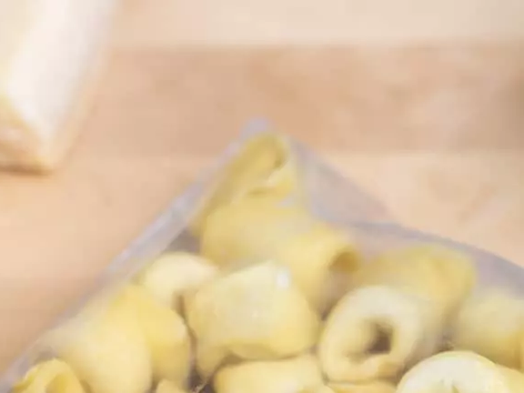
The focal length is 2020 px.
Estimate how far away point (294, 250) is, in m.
0.451
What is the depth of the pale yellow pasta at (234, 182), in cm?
47.7
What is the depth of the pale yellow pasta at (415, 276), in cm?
44.1
